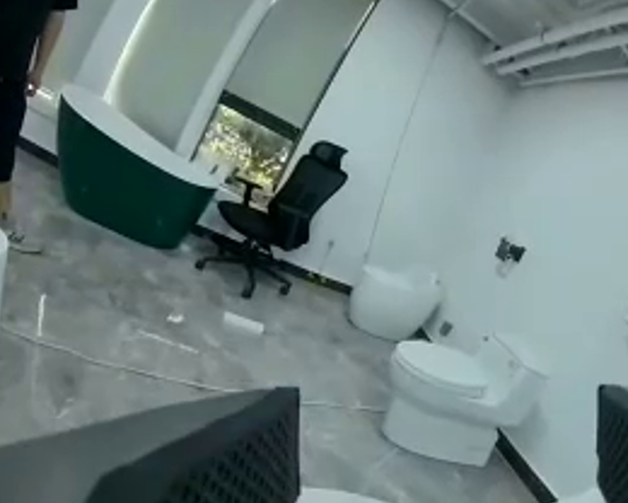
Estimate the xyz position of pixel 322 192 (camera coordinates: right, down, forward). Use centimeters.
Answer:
(5.1, -42.5, 268.3)

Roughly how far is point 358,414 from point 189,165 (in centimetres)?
204.5

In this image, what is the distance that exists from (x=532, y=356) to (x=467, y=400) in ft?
1.368

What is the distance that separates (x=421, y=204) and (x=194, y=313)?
206.3 centimetres

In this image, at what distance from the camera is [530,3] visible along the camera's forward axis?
6.872ft

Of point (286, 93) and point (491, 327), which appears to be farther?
point (286, 93)

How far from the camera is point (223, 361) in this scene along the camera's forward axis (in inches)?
70.98

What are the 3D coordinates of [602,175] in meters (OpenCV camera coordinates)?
(1.665, -0.446, 1.658)

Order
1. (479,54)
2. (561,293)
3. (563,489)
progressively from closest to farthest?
(563,489) < (561,293) < (479,54)

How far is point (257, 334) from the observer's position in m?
2.160

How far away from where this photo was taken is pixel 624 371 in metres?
1.214

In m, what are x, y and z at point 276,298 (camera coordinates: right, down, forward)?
(-0.268, 0.331, 2.706)

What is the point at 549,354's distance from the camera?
1676 millimetres

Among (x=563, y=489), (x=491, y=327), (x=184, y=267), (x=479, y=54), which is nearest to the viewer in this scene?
(x=563, y=489)

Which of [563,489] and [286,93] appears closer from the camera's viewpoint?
[563,489]

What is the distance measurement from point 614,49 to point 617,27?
391 mm

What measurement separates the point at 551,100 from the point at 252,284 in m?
2.683

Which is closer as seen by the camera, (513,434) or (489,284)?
(513,434)

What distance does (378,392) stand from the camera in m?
2.021

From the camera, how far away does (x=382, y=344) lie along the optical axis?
8.747 ft

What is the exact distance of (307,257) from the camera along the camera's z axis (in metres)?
3.275

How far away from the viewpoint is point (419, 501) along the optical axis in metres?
1.320

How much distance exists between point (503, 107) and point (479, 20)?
2.829 feet
